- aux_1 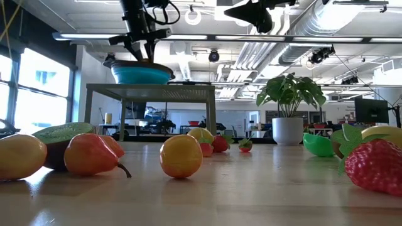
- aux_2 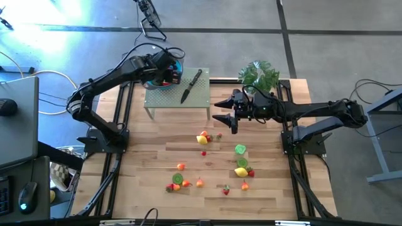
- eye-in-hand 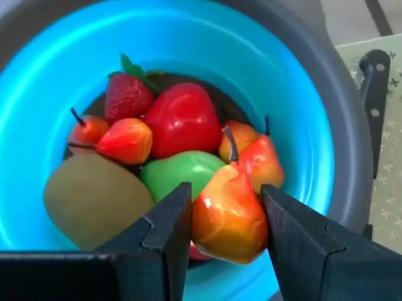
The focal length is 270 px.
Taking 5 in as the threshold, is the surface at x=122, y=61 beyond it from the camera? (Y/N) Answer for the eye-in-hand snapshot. Y.
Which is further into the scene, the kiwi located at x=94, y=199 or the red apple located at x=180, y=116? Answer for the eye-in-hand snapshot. red apple
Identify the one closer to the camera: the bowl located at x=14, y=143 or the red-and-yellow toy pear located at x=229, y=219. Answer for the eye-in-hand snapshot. red-and-yellow toy pear
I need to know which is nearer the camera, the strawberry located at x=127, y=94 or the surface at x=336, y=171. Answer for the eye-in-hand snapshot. surface at x=336, y=171
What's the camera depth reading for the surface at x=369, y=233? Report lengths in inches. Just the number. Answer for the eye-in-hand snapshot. 7.3
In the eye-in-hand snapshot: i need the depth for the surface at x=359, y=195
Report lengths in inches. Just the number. 4.7
